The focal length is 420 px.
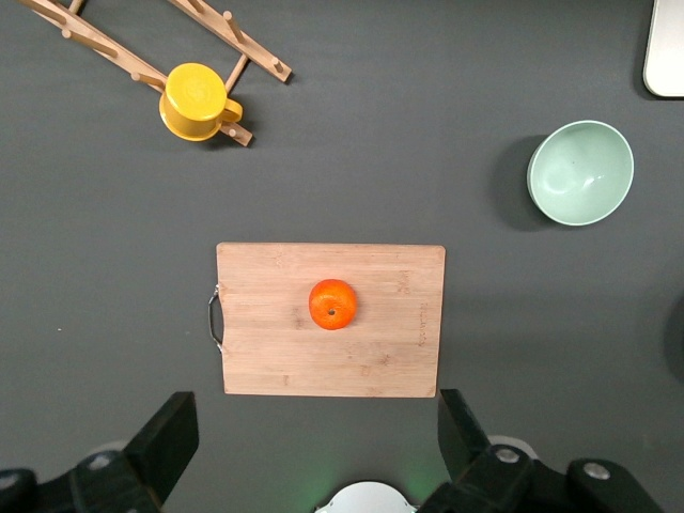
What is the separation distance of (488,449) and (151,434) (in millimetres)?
95

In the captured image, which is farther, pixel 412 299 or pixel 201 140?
pixel 412 299

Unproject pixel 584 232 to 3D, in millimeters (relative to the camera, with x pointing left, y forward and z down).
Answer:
(-351, 605, -42)

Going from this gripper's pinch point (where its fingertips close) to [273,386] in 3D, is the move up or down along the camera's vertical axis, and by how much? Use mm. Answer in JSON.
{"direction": "down", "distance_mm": 133}

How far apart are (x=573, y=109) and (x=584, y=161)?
0.243ft

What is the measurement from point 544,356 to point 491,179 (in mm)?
291

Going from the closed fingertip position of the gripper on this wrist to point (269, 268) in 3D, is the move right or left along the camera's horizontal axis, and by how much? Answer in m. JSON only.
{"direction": "left", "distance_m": 0.100}

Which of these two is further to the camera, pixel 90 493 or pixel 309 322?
pixel 309 322

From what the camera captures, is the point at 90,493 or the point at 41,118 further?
the point at 41,118

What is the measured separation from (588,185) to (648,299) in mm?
210

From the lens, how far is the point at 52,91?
22.35 inches

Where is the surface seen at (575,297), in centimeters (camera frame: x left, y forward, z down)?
(-34.9, 62.5, 5.6)

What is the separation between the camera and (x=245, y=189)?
0.594 metres

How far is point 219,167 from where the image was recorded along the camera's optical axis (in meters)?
0.588

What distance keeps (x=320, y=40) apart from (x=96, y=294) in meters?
0.495

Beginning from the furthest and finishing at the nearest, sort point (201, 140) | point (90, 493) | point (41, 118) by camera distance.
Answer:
point (41, 118)
point (201, 140)
point (90, 493)

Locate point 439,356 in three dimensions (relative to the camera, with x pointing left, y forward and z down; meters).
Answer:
(-0.147, 0.644, 0.148)

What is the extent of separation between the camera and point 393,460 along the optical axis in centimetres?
68.1

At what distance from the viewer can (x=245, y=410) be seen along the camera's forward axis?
2.180ft

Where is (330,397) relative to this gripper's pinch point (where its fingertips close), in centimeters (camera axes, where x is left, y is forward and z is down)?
(1.3, 49.3, 15.4)

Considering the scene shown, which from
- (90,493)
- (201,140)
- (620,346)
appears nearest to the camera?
(90,493)

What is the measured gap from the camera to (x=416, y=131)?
1.895 feet

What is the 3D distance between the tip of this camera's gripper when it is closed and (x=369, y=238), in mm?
456

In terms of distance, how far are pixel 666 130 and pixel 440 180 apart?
322mm

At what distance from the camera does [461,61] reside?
0.559 m

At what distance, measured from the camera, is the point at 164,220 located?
60.3 centimetres

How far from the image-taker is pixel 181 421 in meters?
0.137
